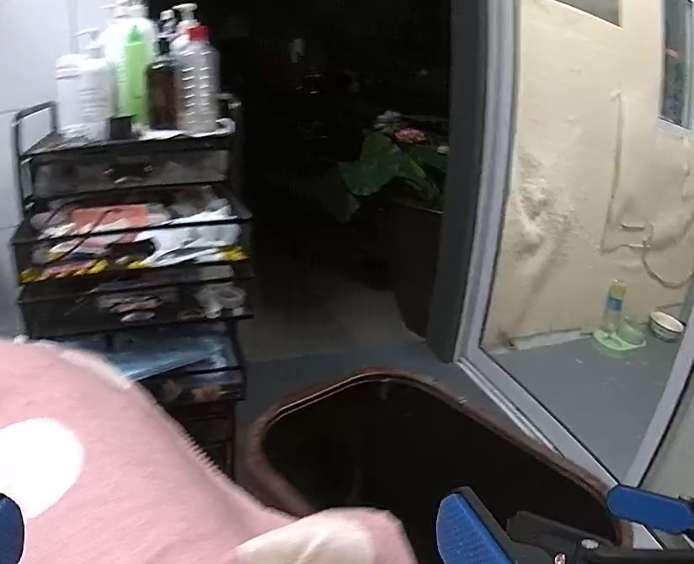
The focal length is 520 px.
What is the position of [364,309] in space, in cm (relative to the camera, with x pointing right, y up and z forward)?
(7.7, -12.0, 230.0)

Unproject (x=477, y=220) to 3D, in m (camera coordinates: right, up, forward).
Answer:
(0.421, 0.201, 1.610)

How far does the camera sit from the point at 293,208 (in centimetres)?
343.8

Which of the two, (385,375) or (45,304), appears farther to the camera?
(45,304)

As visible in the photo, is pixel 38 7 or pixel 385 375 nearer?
pixel 385 375

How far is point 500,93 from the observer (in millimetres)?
1474

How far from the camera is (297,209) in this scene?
3.421m

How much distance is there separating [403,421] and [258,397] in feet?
3.798

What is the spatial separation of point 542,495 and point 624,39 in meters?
1.899

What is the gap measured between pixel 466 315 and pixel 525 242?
0.329 metres

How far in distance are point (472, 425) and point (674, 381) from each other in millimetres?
820

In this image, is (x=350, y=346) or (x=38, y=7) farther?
(x=350, y=346)

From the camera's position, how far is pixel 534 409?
1478 mm

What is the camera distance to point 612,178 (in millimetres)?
1800

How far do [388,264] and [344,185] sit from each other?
0.509m

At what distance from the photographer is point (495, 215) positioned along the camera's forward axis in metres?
1.607

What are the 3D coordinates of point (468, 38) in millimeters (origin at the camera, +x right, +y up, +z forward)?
(408, 753, 1456)

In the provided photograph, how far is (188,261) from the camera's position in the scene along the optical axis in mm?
671

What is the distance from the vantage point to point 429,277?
2081mm

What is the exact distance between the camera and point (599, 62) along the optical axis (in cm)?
159.5

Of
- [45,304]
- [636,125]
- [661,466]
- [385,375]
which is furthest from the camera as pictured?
[636,125]

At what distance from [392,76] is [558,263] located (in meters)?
1.582

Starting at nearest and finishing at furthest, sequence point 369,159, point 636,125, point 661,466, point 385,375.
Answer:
point 385,375
point 661,466
point 636,125
point 369,159
